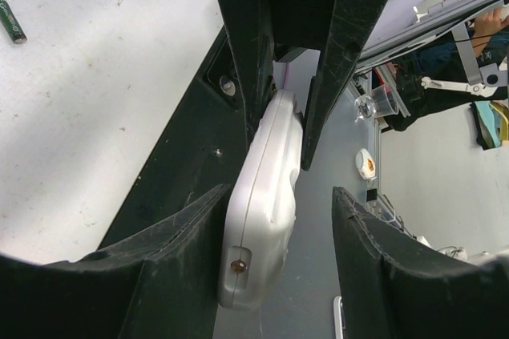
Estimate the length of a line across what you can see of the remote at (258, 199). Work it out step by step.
Actual size ≈ 2.2 cm
Opposite edges: (231, 195), (295, 205)
Size in the image = sqrt((295 - 231)^2 + (205 - 195)^2) = 65 px
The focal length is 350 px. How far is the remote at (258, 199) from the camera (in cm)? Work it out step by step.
Depth = focal length * actual size / size in the image = 350 * 2.2 / 65 = 11.8 cm
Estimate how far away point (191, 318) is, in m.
0.090
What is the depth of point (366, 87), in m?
1.155
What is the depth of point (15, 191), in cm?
26.3
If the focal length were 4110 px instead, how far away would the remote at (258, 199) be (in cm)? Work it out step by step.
Depth = focal length * actual size / size in the image = 4110 * 2.2 / 65 = 139.1 cm
